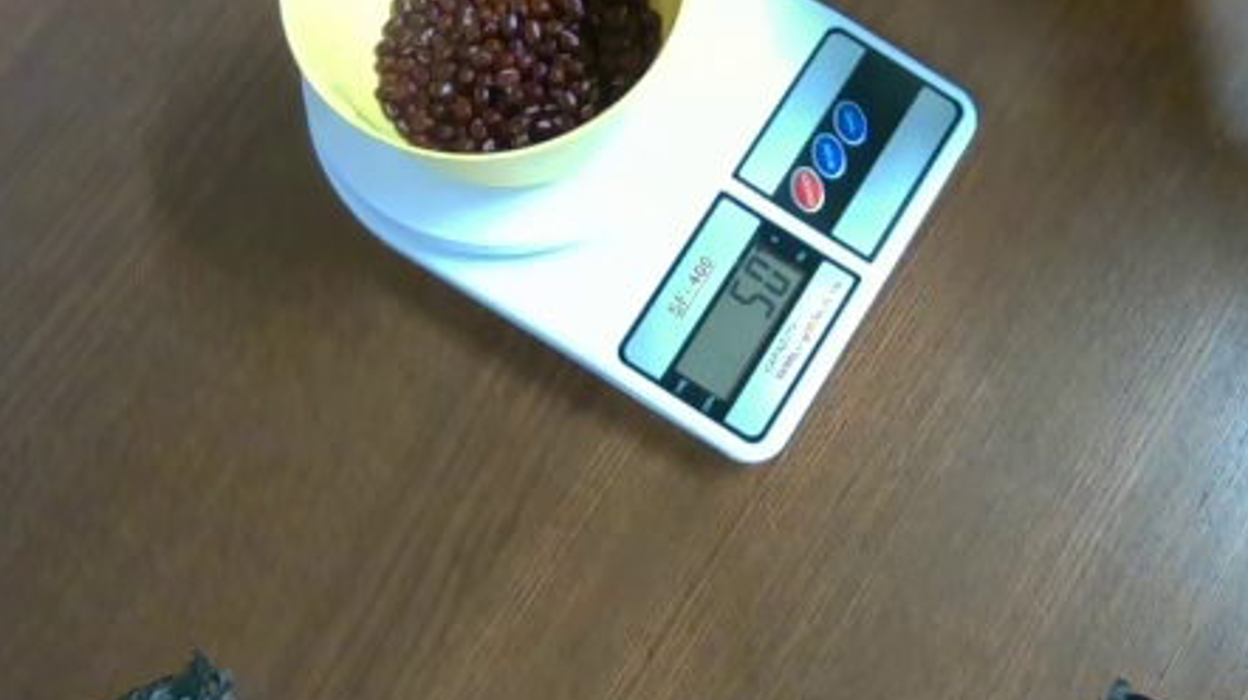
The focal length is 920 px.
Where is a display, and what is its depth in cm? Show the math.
Position in the image: (746, 311)
Edge pixels: (702, 384), (781, 257)
Apparent size = √((781 - 702)² + (384 - 257)²) = 150 px
Real size ≈ 5.1 cm
Distance from the camera = focal length · real size / apparent size = 920 · 5.1 / 150 = 31.3 cm
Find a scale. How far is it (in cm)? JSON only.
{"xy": [690, 266], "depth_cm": 30.5}
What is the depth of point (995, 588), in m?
0.300
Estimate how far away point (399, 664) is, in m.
0.304
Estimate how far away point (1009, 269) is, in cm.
32.2
